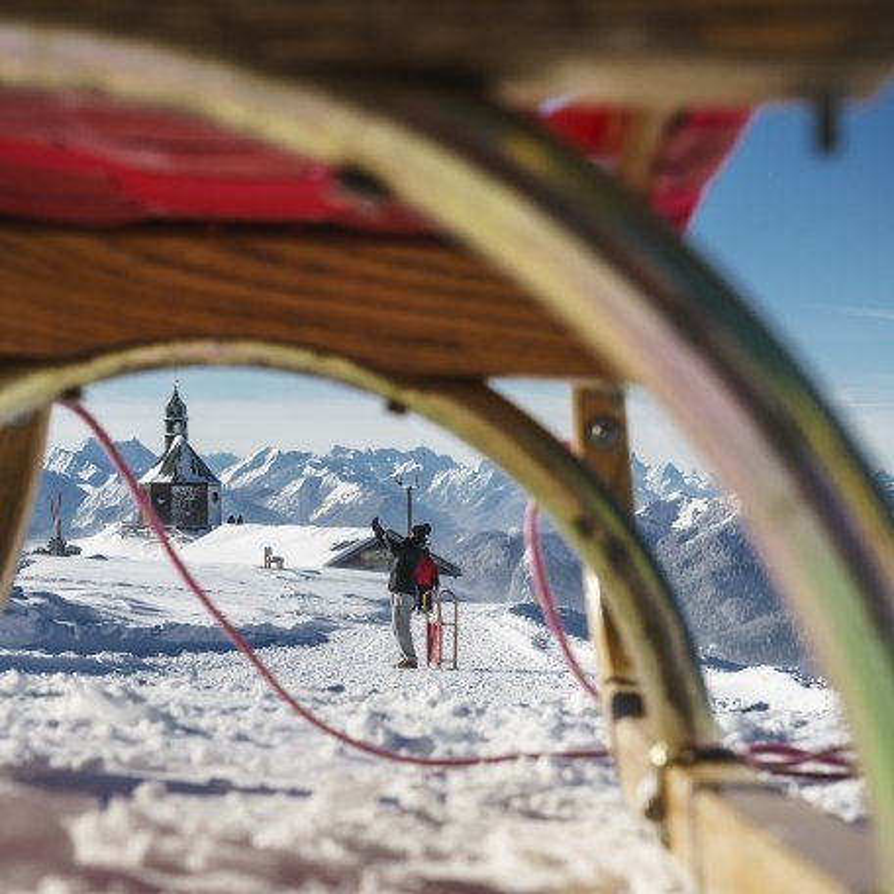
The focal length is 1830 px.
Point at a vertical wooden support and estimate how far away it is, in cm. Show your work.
Position in the image: (604, 634)
Endpoints: (596, 387), (640, 810)
Size in the image = √((640 - 596)² + (810 - 387)²) = 425 px
Actual size ≈ 26.9 cm
Depth = focal length · actual size / size in the image = 1830 · 26.9 / 425 = 115.8 cm
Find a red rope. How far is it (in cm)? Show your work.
Position in the image: (261, 665)
Endpoints: (65, 406), (602, 759)
Size in the image = √((602 - 65)² + (759 - 406)²) = 643 px
Actual size ≈ 41.8 cm
Depth = focal length · actual size / size in the image = 1830 · 41.8 / 643 = 119.0 cm
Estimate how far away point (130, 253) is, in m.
1.113
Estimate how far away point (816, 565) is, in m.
1.071
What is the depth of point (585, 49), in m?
1.071
